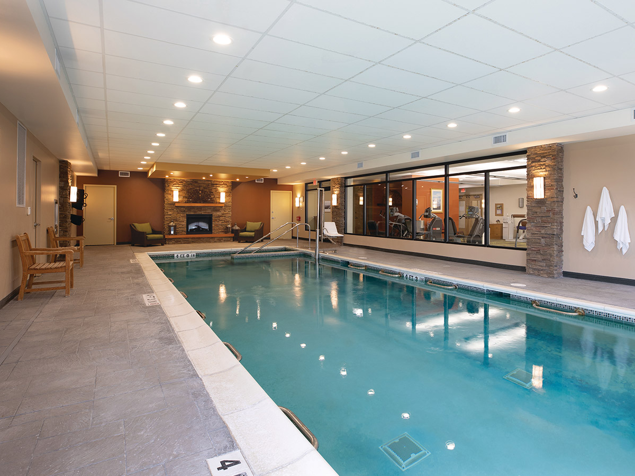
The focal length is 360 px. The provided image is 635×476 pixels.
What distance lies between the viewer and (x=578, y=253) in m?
6.87

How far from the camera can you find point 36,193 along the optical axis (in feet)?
19.9

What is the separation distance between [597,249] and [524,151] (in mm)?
2215

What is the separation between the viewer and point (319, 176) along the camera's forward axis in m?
12.5

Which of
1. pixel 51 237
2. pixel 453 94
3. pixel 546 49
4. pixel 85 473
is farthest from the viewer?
pixel 51 237

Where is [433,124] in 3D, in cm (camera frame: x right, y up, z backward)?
(190, 188, -610)

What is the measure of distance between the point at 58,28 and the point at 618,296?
726 centimetres

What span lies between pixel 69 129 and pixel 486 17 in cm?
563

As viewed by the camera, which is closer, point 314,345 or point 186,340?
point 186,340

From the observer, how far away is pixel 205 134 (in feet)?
22.2

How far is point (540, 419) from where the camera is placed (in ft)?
8.23

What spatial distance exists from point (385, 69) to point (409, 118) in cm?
201

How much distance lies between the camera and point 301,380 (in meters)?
3.02

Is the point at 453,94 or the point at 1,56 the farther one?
the point at 453,94

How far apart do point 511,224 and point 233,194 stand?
418 inches

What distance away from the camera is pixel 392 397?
109 inches

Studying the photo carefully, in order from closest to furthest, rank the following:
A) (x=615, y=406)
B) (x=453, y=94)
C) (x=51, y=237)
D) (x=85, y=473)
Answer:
(x=85, y=473) < (x=615, y=406) < (x=453, y=94) < (x=51, y=237)

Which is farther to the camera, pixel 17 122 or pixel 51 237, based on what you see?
pixel 51 237

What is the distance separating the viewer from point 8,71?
306 centimetres

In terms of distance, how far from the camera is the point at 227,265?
355 inches

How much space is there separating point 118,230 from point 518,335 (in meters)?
12.2

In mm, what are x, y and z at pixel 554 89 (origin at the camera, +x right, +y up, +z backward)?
(2822, 1778, -4486)

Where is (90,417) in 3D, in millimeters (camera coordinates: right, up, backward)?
(-1244, -982, -1923)
